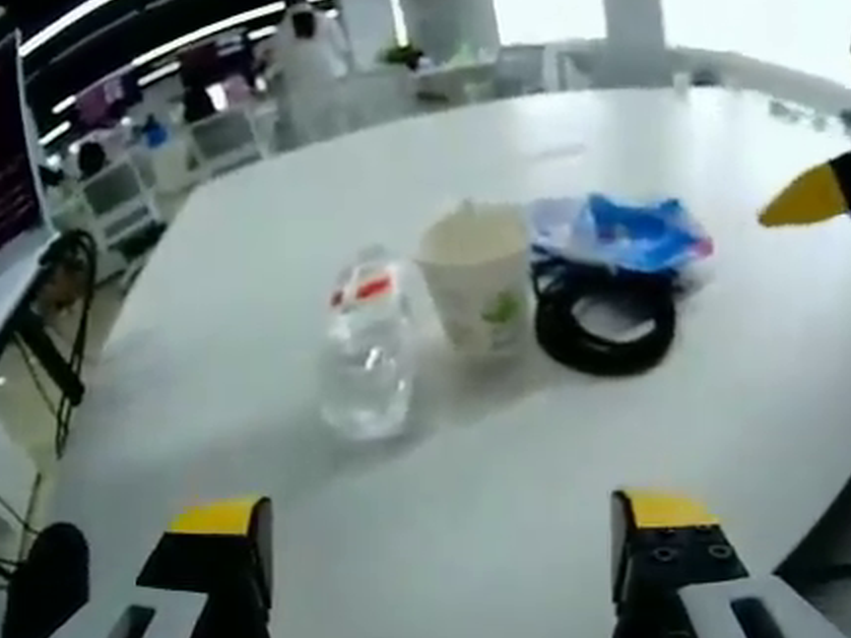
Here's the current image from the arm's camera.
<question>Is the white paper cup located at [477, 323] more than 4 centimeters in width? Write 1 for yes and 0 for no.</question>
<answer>1</answer>
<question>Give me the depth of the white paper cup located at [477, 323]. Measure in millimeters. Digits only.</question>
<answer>244</answer>
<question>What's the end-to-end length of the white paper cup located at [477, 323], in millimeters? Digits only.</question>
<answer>100</answer>
